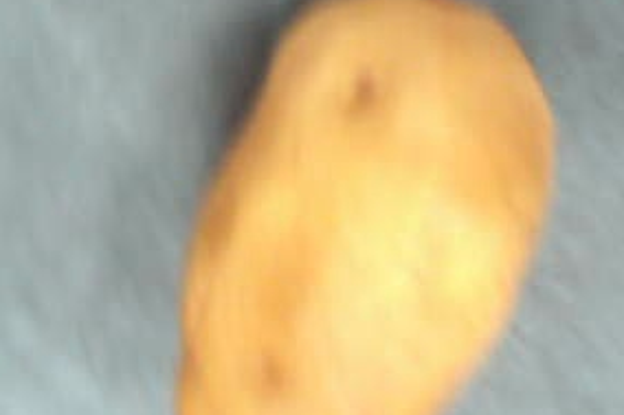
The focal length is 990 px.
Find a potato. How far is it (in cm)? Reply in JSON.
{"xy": [372, 216], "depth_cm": 16.1}
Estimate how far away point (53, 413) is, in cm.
25.4
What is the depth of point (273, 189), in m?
0.17
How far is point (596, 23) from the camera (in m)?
0.19
